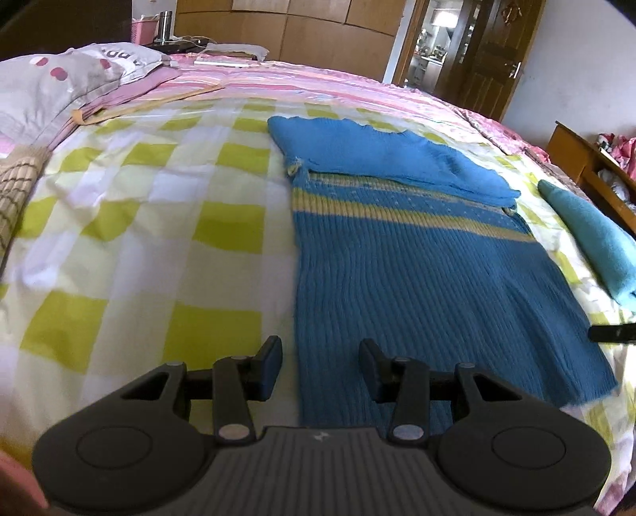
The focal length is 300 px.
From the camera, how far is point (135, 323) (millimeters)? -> That's 149 mm.
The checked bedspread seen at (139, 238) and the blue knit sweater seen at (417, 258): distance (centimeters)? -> That's roughly 22.0 cm.
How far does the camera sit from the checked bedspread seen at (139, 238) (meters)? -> Estimated at 0.192 m.
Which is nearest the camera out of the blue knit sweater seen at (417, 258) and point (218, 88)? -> The closer one is the blue knit sweater seen at (417, 258).
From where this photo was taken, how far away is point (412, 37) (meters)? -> It's about 1.997 m away.
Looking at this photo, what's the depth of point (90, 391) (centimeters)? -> About 11.5 cm.
